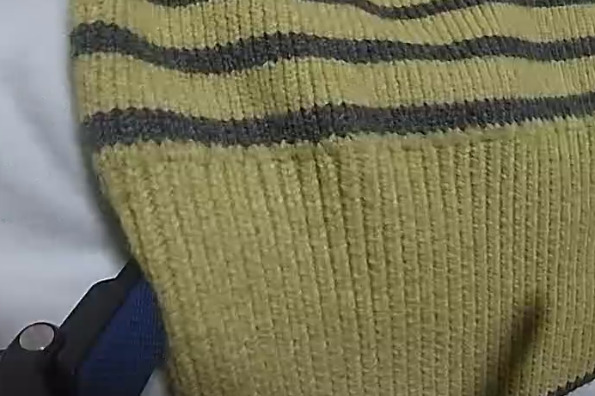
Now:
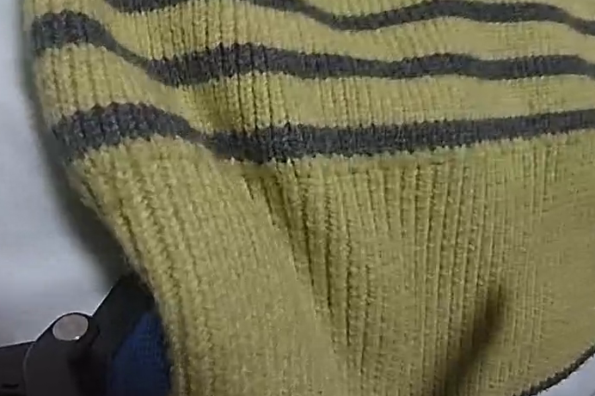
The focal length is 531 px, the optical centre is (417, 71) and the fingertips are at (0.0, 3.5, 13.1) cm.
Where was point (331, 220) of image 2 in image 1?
[385, 195]
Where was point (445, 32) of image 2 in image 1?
[492, 16]
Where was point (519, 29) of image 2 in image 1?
[565, 12]
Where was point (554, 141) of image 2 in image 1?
out of view
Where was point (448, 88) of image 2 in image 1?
[497, 69]
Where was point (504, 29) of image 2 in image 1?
[550, 13]
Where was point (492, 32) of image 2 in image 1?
[538, 15]
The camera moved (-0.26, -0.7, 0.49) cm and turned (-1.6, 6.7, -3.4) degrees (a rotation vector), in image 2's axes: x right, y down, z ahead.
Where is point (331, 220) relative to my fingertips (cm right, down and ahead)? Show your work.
In image 1: (385, 195)
Lens distortion: small
With the camera's turn undone = (385, 195) rotated by (1.6, -6.7, 3.4) degrees = (315, 177)
Shift in y = 177 - 220 = -43 px
Pixels from centre = 177 - 71 = 106 px
Depth = (focal length · move down - pixels from centre · move ahead) / shift = (531 · (-0.7) - 106 · 0.49) / (-43) = (-371.7 - 51.94) / (-43) = -423.64 / (-43) = 9.9 cm
Right of the camera ≈ -1.7 cm
Down from the camera ≈ 2.9 cm
Offset = (right, down, depth) - fingertips = (-1.7, 2.9, 9.9) - (0.0, 3.5, 13.1) = (-1.7, -0.6, -3.2) cm
If I closed now, would that point be between the fingertips? maybe
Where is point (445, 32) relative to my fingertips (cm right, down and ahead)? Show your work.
In image 1: (492, 16)
Lens distortion: small
With the camera's turn undone = (492, 16) rotated by (1.6, -6.7, 3.4) degrees = (433, 4)
Shift in y = 4 - 32 = -28 px
Pixels from centre = 4 - 71 = -67 px
Depth = (focal length · move down - pixels from centre · move ahead) / shift = (531 · (-0.7) - (-67) · 0.49) / (-28) = (-371.7 - (-32.83)) / (-28) = -338.87 / (-28) = 12.1 cm
Right of the camera = (x - centre x) · depth / focal length = (445 - 417) · 12.1 / 531 = 0.6 cm
Down from the camera = (y - centre y) · depth / focal length = (32 - 71) · 12.1 / 531 = -0.9 cm
Offset = (right, down, depth) - fingertips = (0.6, -0.9, 12.1) - (0.0, 3.5, 13.1) = (0.6, -4.4, -1.0) cm
If I closed now, would that point be between the fingertips? no
